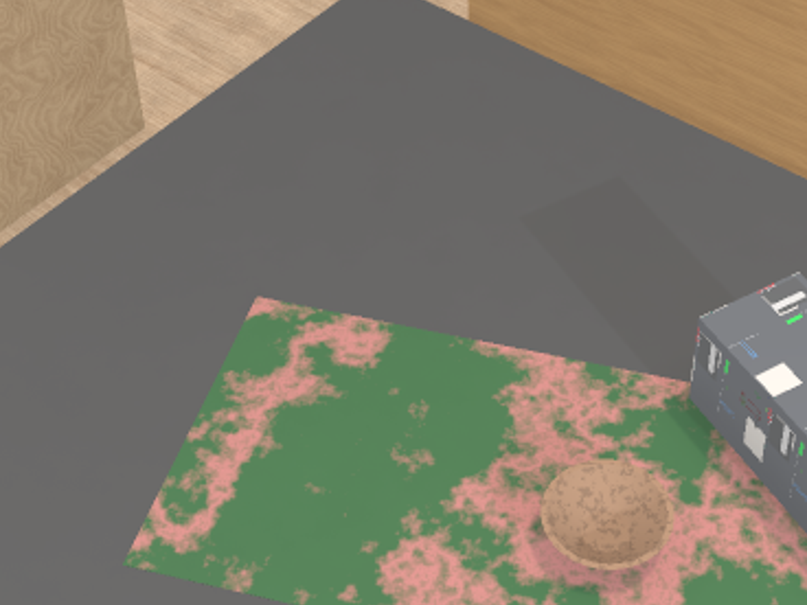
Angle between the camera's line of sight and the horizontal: 47 deg
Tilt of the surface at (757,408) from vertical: 0 deg
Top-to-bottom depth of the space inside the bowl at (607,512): 2 centimeters
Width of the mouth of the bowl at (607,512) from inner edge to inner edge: 7 centimeters
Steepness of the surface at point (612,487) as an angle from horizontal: 39 deg
